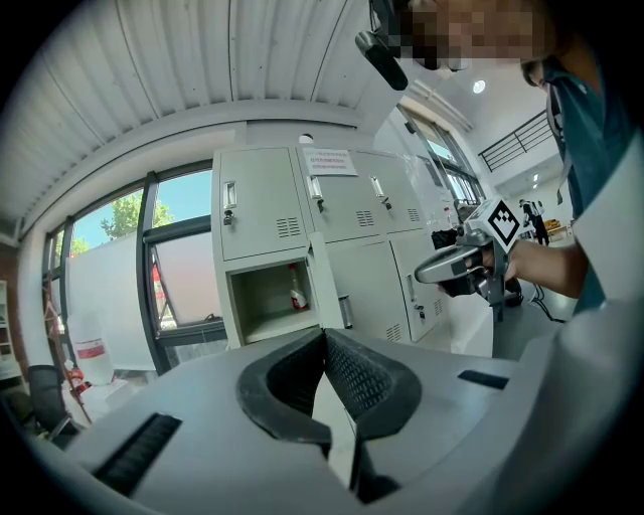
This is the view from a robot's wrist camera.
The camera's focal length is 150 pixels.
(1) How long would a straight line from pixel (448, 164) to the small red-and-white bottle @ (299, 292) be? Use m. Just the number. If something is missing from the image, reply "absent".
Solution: 4.014
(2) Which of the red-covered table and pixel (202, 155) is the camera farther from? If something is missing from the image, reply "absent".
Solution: absent
